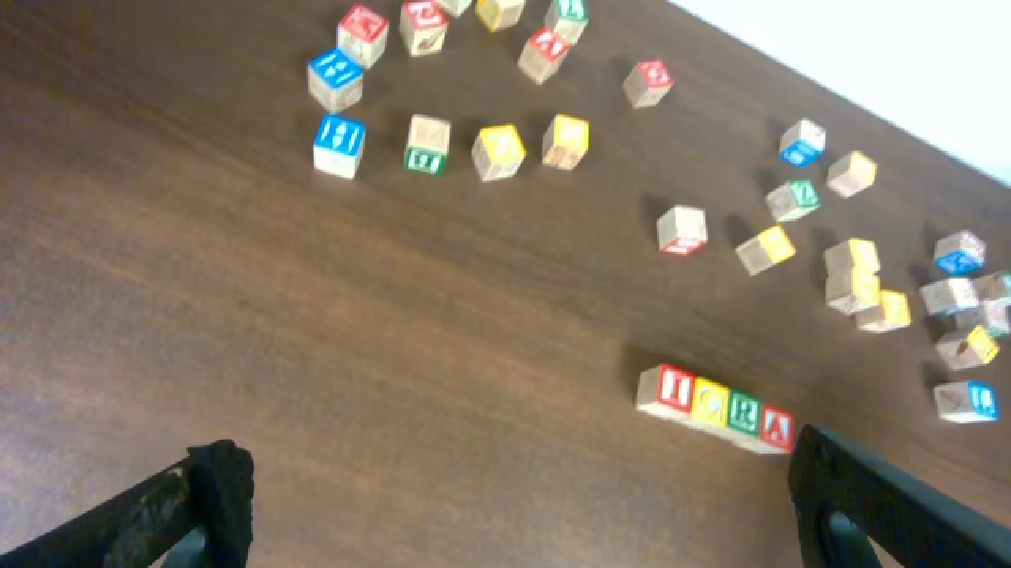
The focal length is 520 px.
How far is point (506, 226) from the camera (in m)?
0.419
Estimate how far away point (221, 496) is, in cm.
8.3
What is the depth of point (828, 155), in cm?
58.1
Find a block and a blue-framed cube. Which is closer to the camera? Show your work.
Block: pixel (335, 71), depth ~ 38.5 cm
Blue-framed cube: pixel (801, 142), depth ~ 53.3 cm
Comparison: 38.5 < 53.3
Closer to the camera: block
